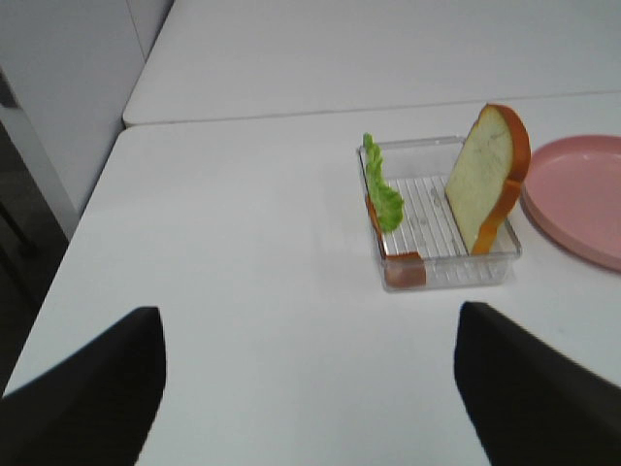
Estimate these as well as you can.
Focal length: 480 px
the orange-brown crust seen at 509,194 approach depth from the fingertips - 320 mm.
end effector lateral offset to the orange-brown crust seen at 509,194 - Right: 192 mm.
